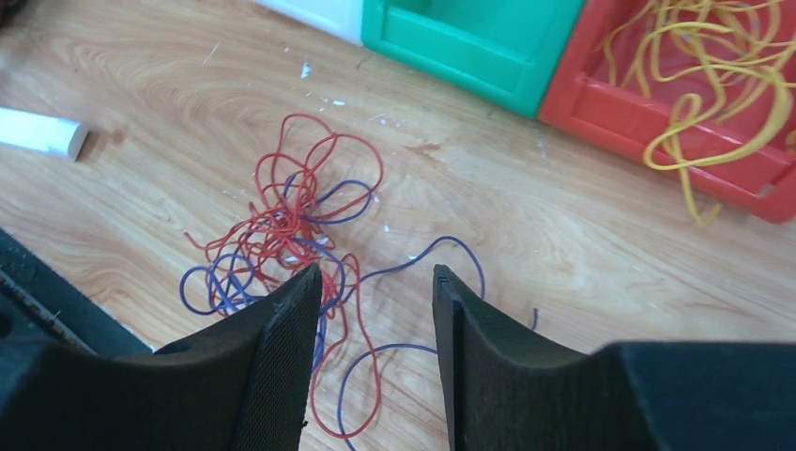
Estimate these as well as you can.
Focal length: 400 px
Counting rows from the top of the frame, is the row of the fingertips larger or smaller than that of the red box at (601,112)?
Larger
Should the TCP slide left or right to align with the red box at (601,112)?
Right
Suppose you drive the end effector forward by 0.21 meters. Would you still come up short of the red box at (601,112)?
No
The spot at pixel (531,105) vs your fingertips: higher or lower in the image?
Higher
